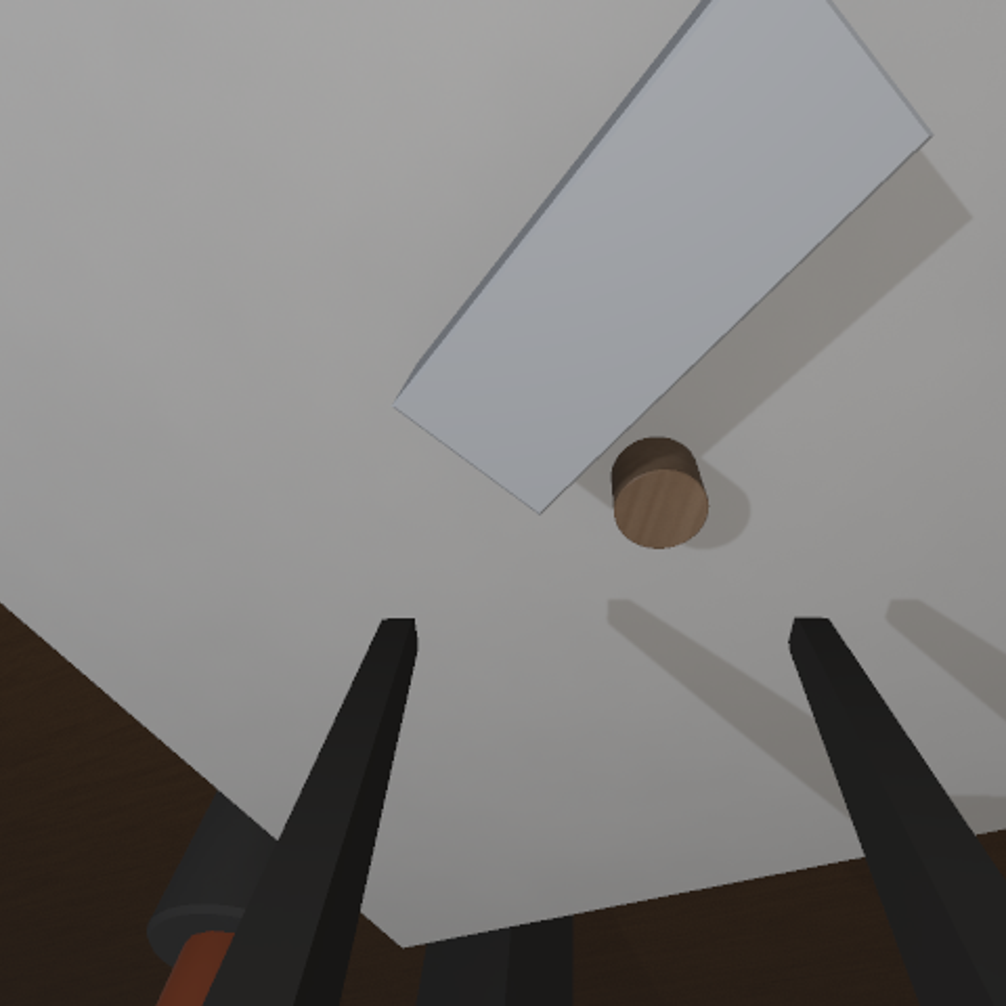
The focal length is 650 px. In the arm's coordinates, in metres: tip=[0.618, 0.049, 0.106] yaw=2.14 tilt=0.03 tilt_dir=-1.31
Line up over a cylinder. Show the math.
Cylinder: pixel (659, 493)
Where the gripper would land: (596, 490)
Offset right in the image ≈ 0.017 m
Offset up in the image ≈ 0.012 m
Image right, in the arm's axes = (cos(yaw), sin(yaw)) = (cos(2.14), sin(2.14)) = (-0.539, 0.842)
Image up, in the arm's axes = (-sin(yaw), cos(yaw)) = (-0.842, -0.539)
Move = offset right × image right + offset up × image up = 0.017 × (-0.539, 0.842) + 0.012 × (-0.842, -0.539) = (-0.019, 0.008) m
Goal = tip + move = (0.618, 0.049) + (-0.019, 0.008) = (0.599, 0.057) m
Length of the move = √((-0.019)² + 0.008²) = 0.021 m
Lined up before the move (within 0.02 m)? 0.021 ≥ 0.02, so no
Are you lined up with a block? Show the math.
Block: pixel (663, 237)
Where the gripper would land: (596, 490)
Offset right in the image ≈ 0.011 m
Offset up in the image ≈ 0.082 m
Image right, in the arm's axes = (cos(yaw), sin(yaw)) = (cos(2.14), sin(2.14)) = (-0.539, 0.842)
Image up, in the arm's axes = (-sin(yaw), cos(yaw)) = (-0.842, -0.539)
Move = offset right × image right + offset up × image up = 0.011 × (-0.539, 0.842) + 0.082 × (-0.842, -0.539) = (-0.075, -0.035) m
Goal = tip + move = (0.618, 0.049) + (-0.075, -0.035) = (0.543, 0.014) m
Length of the move = √((-0.075)² + (-0.035)²) = 0.083 m
Lined up (within 0.02 m)? 0.083 ≥ 0.02, so no
